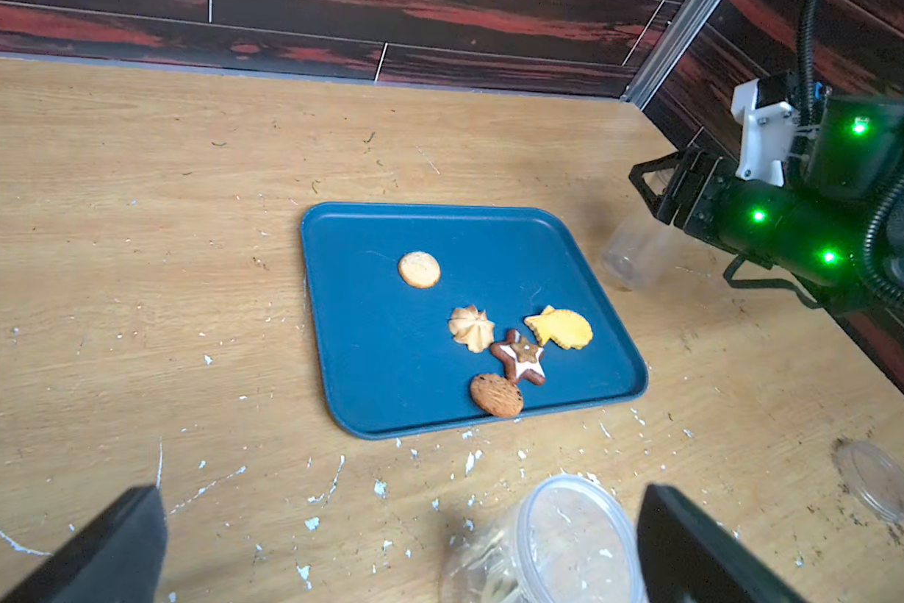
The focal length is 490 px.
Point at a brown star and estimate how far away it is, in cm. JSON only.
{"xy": [518, 353], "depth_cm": 42.3}
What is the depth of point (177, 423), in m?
0.328
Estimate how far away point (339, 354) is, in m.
0.391
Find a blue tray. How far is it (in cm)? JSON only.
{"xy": [396, 368], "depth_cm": 39.6}
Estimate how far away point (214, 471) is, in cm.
31.6
